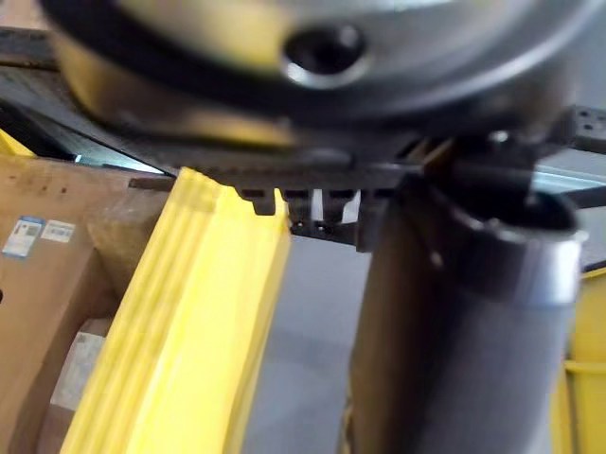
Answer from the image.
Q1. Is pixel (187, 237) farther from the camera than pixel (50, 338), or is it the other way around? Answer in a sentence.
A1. In terms of distance to the camera, between pixel (187, 237) and pixel (50, 338) the larger belongs to pixel (50, 338).

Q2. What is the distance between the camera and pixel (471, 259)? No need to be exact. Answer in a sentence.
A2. Looking through the camera, pixel (471, 259) is about 0.04m away.

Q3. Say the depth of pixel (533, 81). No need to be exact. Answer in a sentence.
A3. The distance from the camera to pixel (533, 81) is 0.04m.

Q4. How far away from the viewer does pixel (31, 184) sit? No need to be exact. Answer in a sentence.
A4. Along the camera's viewing axis, pixel (31, 184) is 0.47m out.

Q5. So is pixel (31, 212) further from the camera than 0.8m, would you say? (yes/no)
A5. no

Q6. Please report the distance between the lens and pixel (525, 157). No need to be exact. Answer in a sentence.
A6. Pixel (525, 157) is at a depth of 0.05m.

